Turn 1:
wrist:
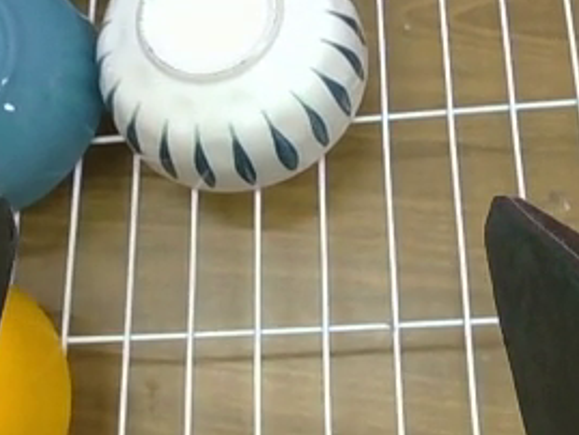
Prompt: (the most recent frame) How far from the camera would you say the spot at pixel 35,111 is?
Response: 33.1 cm.

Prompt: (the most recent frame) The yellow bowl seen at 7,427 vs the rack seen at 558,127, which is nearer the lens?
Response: The yellow bowl.

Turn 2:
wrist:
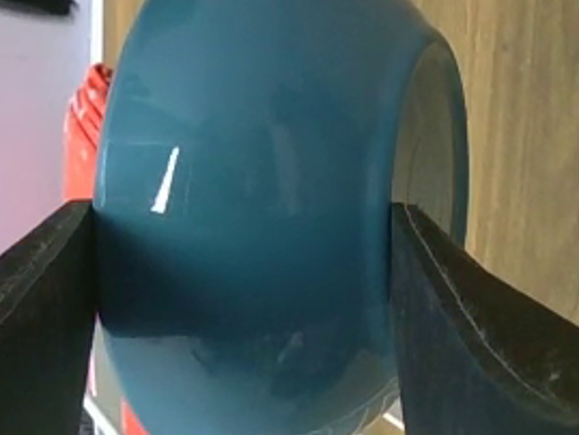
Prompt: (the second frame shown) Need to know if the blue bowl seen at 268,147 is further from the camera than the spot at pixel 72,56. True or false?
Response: False.

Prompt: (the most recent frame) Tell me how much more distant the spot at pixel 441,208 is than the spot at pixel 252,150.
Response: 4.9 cm.

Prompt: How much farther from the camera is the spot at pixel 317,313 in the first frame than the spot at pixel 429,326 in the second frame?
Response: 27.0 cm.

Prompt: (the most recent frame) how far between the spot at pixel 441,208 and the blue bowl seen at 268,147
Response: 6.1 cm.

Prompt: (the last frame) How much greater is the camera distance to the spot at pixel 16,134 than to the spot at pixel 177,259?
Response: 56.0 cm.

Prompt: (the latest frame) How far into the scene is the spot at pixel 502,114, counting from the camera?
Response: 31.6 cm.

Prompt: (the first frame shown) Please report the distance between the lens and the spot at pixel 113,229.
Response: 39.8 cm.

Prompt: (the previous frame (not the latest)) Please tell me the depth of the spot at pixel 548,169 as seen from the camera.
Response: 37.8 cm.

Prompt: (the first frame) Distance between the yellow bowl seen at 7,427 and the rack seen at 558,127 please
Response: 26.0 cm.

